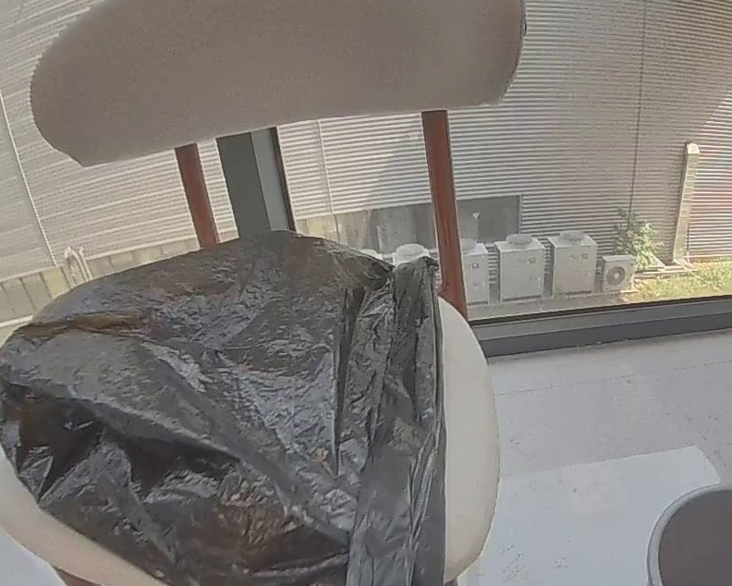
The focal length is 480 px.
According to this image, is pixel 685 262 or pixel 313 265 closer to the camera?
pixel 313 265

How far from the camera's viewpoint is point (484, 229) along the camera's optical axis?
106.2 cm

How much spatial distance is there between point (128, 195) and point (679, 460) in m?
1.197

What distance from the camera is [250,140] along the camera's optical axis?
0.828 m

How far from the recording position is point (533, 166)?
3.292 feet

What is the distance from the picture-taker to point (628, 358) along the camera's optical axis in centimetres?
101.8

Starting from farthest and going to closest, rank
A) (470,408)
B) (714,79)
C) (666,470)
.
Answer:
(714,79) > (666,470) > (470,408)

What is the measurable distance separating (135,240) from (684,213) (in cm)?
126.5

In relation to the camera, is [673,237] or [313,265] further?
[673,237]

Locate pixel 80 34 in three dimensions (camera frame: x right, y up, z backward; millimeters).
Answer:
(-273, 247, -411)

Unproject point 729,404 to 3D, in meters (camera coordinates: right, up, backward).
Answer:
(0.766, -0.217, -0.817)

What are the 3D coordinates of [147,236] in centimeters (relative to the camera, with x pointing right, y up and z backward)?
(-46.2, 12.7, -100.8)

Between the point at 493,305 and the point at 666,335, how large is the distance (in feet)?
1.511

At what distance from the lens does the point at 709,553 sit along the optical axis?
1.374 ft

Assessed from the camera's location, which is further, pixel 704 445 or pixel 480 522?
pixel 704 445

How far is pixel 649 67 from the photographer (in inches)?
35.51

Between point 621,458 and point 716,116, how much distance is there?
840 mm

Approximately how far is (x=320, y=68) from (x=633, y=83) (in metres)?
0.830

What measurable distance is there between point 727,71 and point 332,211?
0.967 m

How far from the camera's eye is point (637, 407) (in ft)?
2.840

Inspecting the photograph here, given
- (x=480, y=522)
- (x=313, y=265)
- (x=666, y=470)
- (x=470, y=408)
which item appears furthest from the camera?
(x=666, y=470)

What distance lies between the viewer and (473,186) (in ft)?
3.364

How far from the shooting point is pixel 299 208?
3.430ft
